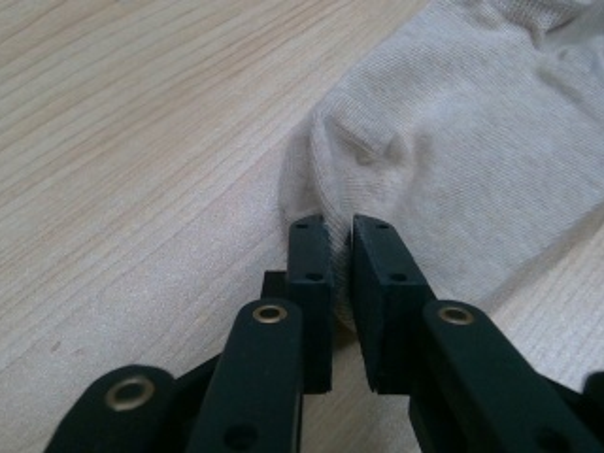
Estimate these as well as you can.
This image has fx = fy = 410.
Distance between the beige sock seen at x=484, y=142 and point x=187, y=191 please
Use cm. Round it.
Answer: 9 cm
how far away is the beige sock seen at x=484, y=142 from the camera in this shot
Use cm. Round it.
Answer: 13 cm
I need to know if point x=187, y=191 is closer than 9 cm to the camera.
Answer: No
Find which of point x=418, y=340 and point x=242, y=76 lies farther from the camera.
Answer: Point x=242, y=76
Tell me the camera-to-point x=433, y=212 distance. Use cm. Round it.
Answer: 11 cm
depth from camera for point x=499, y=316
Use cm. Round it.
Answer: 10 cm
